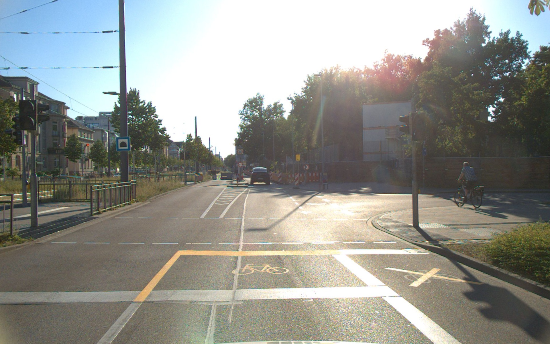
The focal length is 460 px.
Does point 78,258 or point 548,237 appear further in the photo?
point 78,258

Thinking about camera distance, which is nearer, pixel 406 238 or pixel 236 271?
pixel 236 271

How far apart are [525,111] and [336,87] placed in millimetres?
26291

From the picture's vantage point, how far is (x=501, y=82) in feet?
175

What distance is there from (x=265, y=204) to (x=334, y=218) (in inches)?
206

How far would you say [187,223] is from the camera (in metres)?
13.4

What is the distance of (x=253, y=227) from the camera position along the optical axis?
12.5 meters

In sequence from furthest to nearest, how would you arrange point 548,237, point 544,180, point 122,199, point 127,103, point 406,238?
point 544,180, point 127,103, point 122,199, point 406,238, point 548,237

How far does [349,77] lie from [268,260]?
214 feet

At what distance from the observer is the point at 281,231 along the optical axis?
39.7 feet

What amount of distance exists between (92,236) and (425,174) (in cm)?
2960

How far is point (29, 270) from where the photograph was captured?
23.2 feet

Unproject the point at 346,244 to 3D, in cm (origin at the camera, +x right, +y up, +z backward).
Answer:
(144, -155, -999)

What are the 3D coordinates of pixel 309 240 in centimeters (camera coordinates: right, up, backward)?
(68, -154, -1053)

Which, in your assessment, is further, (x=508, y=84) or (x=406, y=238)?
(x=508, y=84)

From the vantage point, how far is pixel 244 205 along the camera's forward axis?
772 inches

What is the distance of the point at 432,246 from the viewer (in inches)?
370

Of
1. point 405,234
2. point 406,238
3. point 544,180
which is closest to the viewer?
point 406,238

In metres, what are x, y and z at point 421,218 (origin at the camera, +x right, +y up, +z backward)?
(4.56, -1.50, -14.85)

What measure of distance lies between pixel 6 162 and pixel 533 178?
7821 cm

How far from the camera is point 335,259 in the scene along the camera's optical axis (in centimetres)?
831

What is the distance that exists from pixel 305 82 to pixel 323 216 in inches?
2432

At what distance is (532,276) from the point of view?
257 inches
